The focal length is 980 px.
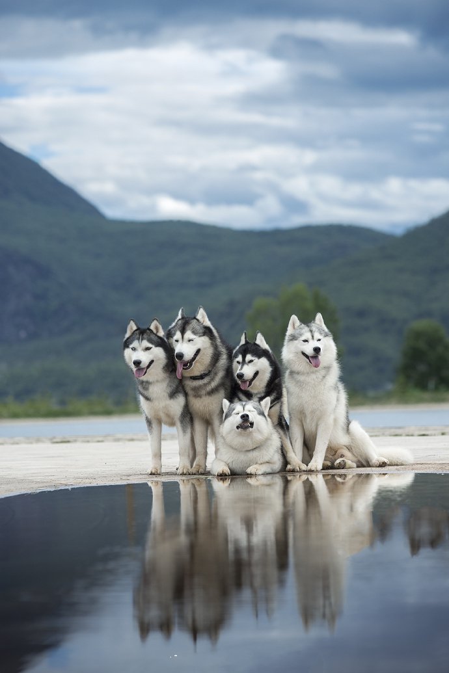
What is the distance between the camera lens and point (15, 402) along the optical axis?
54656 millimetres

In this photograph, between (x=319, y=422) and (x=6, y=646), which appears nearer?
(x=6, y=646)

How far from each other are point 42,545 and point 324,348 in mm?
5137

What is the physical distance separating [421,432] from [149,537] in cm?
1480

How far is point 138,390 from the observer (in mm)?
11367

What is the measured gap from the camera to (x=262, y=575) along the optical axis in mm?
5629

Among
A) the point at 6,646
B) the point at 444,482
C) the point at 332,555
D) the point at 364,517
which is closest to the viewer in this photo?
the point at 6,646

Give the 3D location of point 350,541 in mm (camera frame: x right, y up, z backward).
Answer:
(842, -1375, -6570)

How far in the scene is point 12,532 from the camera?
7.66 meters

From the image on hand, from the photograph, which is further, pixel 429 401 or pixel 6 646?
pixel 429 401

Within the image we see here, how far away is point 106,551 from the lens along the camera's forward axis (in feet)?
21.9

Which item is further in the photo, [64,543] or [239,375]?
[239,375]

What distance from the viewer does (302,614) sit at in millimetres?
4742

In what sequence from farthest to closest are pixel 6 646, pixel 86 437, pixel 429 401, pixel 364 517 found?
pixel 429 401 → pixel 86 437 → pixel 364 517 → pixel 6 646

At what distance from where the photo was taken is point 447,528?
704 centimetres

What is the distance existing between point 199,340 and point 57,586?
607 centimetres

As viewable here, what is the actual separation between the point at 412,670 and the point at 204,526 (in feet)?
11.9

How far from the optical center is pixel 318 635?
4.44 metres

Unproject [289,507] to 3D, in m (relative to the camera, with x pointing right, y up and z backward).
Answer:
(0.55, -1.45, -8.30)

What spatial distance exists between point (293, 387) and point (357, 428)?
1.05 meters

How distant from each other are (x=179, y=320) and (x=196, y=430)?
1323 mm

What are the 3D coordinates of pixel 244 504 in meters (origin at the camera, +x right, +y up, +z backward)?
(0.17, -1.47, -8.58)

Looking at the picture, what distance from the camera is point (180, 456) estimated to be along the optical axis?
11.6m
